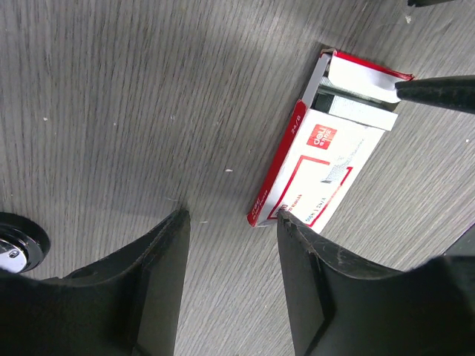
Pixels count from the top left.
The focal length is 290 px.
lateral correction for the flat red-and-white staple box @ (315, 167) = right
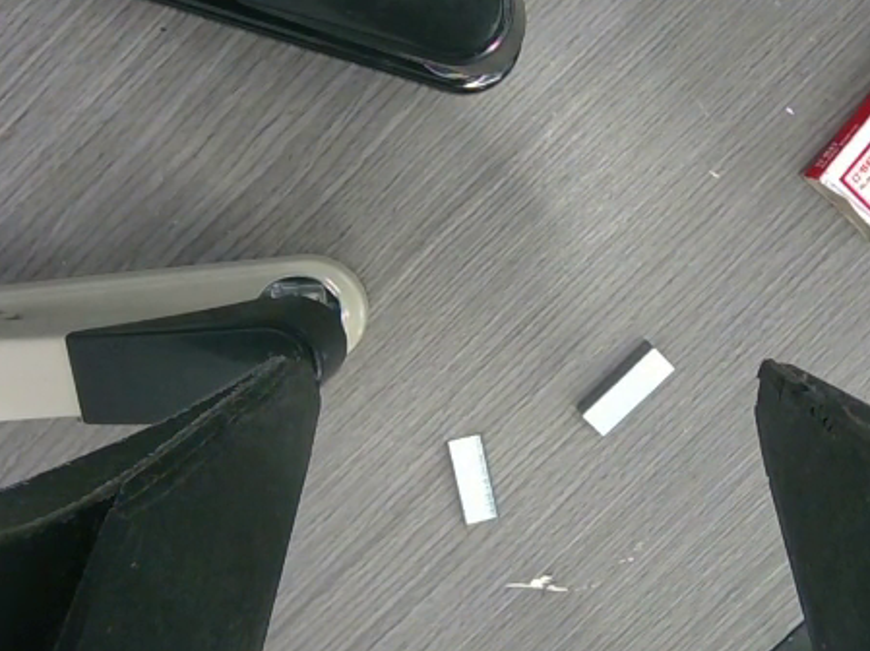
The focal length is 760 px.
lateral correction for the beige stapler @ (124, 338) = left
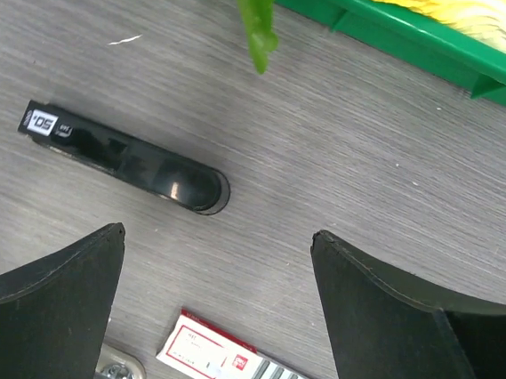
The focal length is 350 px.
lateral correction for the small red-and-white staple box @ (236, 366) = right
